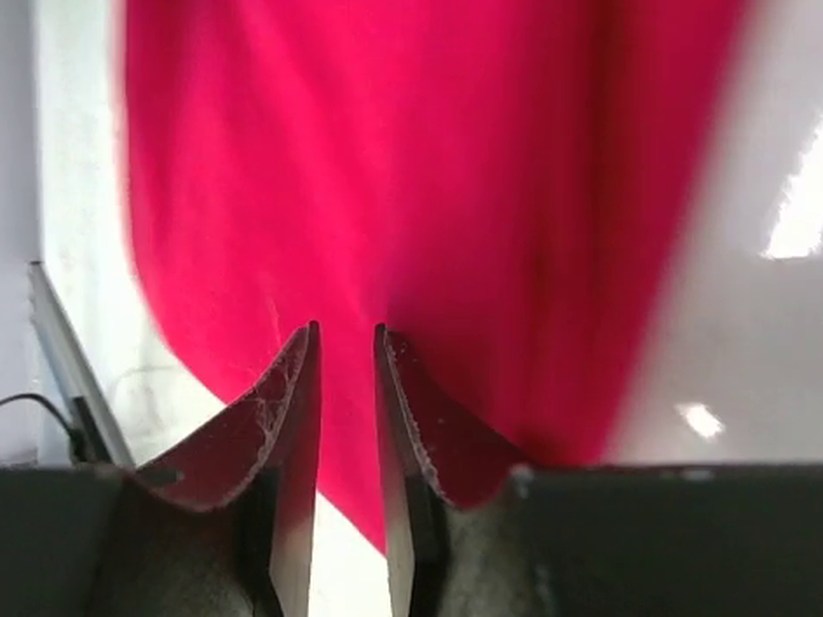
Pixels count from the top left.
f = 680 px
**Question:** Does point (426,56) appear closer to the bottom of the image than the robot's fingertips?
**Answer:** No.

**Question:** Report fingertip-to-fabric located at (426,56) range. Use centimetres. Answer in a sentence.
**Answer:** The fabric lies roughly 6.7cm from the fingertips.

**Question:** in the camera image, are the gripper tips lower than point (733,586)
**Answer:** No.

